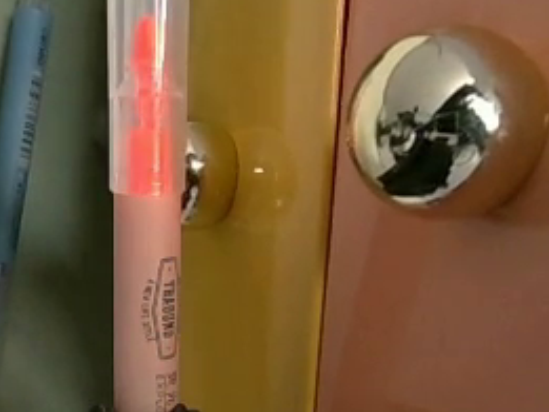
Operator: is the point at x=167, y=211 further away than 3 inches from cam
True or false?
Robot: true
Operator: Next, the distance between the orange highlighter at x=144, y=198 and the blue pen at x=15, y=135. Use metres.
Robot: Straight line: 0.076 metres.
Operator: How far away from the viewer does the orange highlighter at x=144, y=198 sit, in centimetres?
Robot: About 14.0 centimetres.
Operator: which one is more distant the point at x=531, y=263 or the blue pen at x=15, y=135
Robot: Probably the blue pen at x=15, y=135.
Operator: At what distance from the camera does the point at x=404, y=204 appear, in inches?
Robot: About 4.1 inches.
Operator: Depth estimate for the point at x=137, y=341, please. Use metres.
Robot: Roughly 0.143 metres.
